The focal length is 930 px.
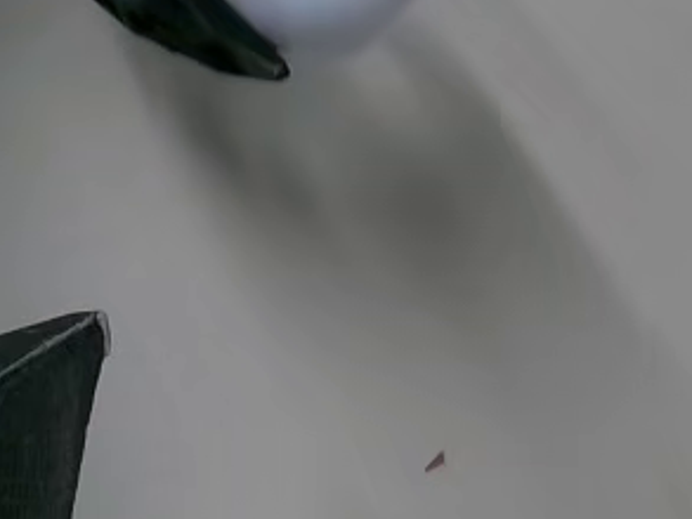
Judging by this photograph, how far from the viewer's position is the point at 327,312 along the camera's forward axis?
0.262 meters

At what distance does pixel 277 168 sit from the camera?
290 millimetres

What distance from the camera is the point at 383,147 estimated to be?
0.291 meters

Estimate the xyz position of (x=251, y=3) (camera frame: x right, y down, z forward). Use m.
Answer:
(-0.020, -0.054, 0.192)

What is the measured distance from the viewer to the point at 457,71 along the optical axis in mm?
304

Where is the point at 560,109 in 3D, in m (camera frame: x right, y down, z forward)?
(0.069, -0.048, 0.293)

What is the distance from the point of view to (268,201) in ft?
0.930

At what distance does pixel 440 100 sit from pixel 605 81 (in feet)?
0.178

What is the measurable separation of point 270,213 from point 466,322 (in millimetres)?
69

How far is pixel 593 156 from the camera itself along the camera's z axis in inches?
11.14

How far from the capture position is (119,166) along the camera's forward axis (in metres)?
0.294

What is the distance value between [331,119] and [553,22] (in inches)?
3.31

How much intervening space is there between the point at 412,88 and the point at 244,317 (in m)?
0.097

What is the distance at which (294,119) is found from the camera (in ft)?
0.982

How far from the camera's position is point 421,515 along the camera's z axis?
8.98 inches

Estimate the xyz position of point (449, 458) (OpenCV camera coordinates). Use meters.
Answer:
(0.026, 0.051, 0.235)
